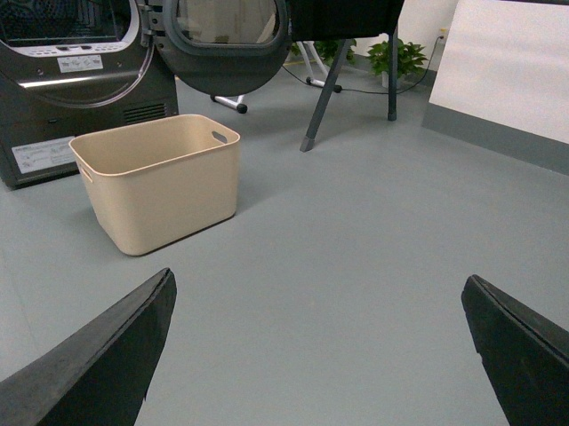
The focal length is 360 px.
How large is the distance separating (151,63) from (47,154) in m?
0.451

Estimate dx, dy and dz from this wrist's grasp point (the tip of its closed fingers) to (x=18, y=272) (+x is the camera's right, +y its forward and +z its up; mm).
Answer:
(-629, 716, -110)

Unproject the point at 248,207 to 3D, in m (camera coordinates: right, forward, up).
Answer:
(-0.112, 1.124, 0.033)

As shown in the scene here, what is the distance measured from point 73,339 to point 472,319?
9.8 cm

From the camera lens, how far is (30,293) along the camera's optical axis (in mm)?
770

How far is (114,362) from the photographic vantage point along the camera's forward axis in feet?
0.232

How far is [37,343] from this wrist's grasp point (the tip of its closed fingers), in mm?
776

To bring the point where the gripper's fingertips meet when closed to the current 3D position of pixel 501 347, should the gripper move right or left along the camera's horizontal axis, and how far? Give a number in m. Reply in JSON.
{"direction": "right", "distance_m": 0.042}

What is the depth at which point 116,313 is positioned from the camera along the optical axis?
77 mm

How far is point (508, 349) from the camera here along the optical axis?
0.082 metres

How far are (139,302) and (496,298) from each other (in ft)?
0.282

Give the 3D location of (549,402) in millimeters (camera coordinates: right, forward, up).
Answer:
(54, 71, -38)

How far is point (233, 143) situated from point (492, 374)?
86.0 cm

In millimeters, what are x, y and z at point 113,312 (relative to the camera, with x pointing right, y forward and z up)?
(-38, 78, -21)

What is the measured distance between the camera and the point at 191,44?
1140 millimetres

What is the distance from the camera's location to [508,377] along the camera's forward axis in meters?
0.082

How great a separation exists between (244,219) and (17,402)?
101.1 centimetres

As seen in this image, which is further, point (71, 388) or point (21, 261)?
point (21, 261)

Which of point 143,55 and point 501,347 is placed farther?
point 143,55

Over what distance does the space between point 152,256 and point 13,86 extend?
0.652m

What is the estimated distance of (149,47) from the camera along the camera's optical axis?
1178mm

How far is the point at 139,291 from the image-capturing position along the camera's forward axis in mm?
86

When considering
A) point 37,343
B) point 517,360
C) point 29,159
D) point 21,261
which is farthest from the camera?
point 29,159

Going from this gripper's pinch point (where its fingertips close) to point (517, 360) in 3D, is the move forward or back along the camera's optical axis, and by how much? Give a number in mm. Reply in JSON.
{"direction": "back", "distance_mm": 23}

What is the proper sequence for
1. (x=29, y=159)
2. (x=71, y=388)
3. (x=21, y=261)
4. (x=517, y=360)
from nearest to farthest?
(x=71, y=388)
(x=517, y=360)
(x=21, y=261)
(x=29, y=159)

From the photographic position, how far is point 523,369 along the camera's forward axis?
0.078 meters
